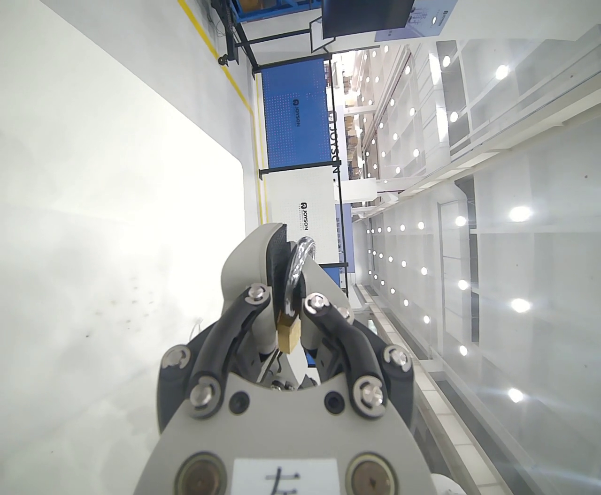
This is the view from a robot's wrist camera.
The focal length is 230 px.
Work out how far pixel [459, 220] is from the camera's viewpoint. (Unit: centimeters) About 570.4 centimeters
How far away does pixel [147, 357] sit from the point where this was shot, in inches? About 11.9 inches
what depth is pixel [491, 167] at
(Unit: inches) About 190.2 inches
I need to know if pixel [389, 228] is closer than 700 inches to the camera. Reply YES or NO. YES
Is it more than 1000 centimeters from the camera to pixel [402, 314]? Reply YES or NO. NO
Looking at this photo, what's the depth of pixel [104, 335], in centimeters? About 24.3 centimeters
